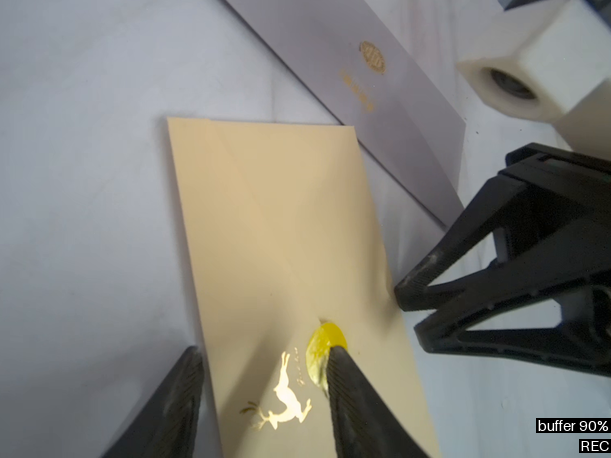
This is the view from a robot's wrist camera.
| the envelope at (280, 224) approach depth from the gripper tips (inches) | 1.9 |
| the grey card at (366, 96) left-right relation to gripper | right |
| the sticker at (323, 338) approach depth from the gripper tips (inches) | 0.9 |
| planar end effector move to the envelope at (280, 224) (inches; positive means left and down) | -0.3, -1.0 |
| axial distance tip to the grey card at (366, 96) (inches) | 5.2 |
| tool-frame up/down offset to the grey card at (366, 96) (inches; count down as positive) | -2.7 |
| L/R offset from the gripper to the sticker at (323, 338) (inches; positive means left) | -1.0 |
